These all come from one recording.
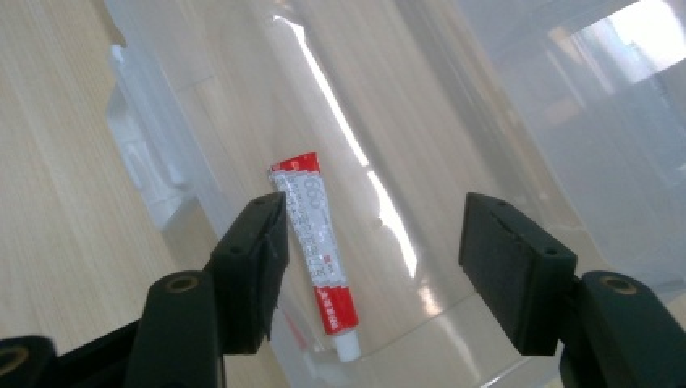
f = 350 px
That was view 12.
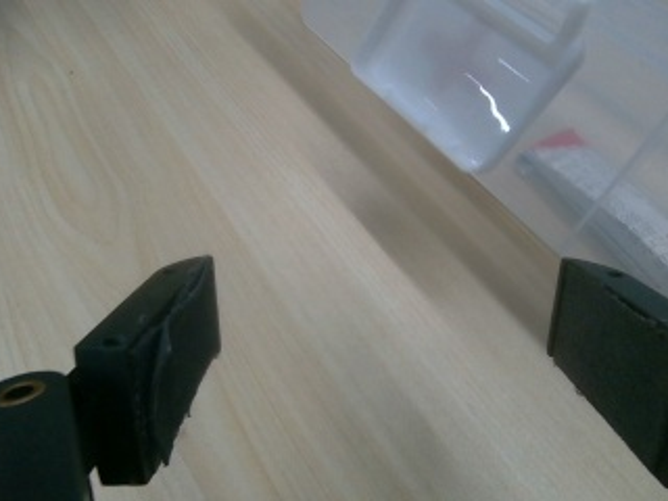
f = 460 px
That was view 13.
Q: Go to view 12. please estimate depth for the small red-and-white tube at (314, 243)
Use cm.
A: 21.1 centimetres
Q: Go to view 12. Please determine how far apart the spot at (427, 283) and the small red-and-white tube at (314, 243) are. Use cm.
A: 8.3 centimetres
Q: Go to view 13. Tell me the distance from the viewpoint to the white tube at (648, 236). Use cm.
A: 16.9 centimetres
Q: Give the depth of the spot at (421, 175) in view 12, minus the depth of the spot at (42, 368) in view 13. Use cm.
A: 7.1 centimetres
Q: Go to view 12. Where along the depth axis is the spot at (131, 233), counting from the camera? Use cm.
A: 22.2 centimetres
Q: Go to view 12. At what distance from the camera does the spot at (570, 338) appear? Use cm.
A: 6.9 centimetres
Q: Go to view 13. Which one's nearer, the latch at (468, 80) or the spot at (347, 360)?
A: the latch at (468, 80)
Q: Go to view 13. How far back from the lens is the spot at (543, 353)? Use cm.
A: 17.0 centimetres
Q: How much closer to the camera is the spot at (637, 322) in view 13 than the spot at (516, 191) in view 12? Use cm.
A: 17.4 centimetres
